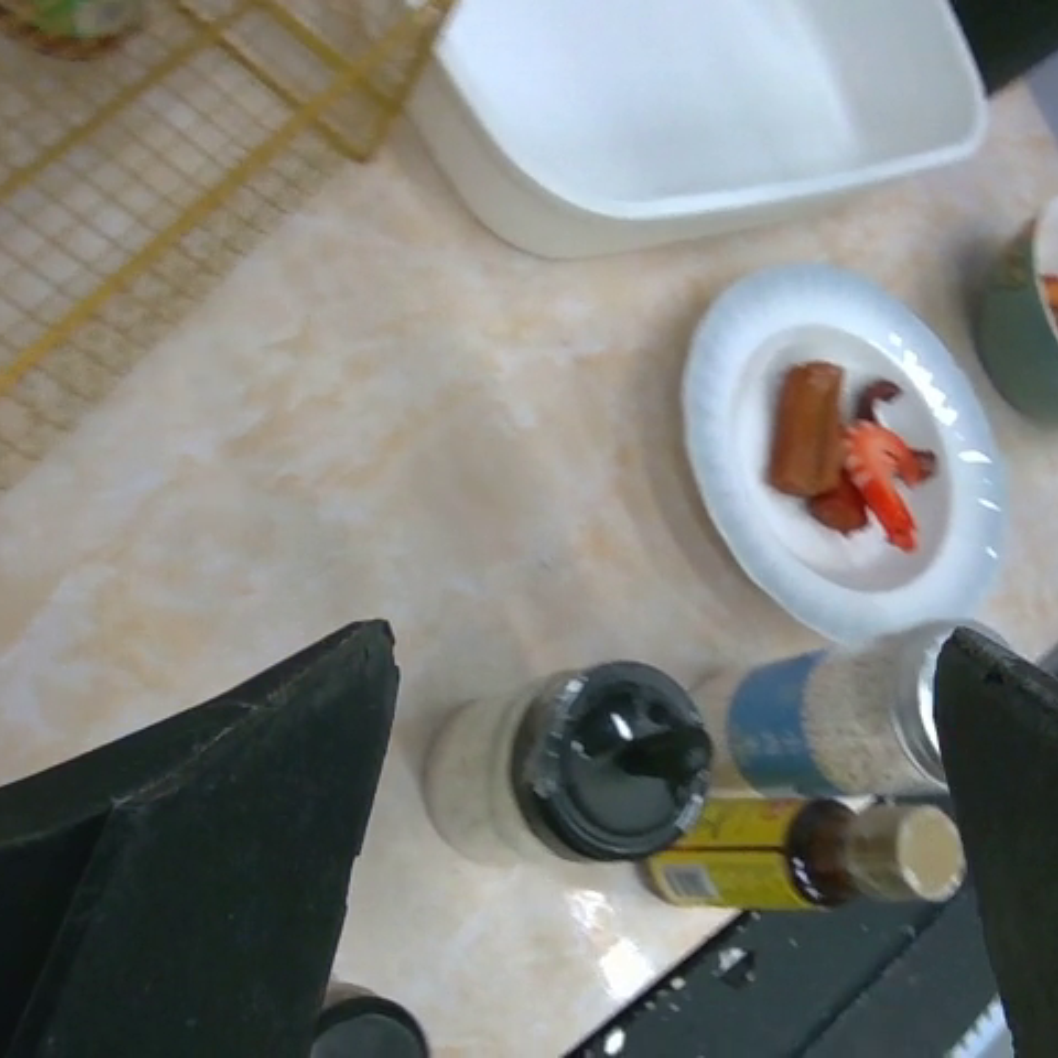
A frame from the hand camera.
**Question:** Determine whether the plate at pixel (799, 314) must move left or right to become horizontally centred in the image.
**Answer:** left

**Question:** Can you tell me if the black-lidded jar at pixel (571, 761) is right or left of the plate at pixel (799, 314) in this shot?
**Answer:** left

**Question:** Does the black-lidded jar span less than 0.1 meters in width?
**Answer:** yes

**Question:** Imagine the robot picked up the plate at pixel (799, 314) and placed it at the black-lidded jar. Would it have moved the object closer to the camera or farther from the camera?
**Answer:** closer

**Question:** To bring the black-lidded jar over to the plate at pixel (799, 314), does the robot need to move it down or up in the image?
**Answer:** up

